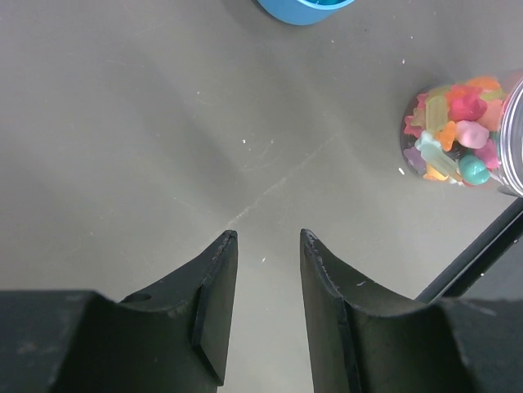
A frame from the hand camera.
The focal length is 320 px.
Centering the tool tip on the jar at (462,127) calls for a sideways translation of 5.3 in to the right.
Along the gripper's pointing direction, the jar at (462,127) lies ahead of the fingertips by 3.9 in.
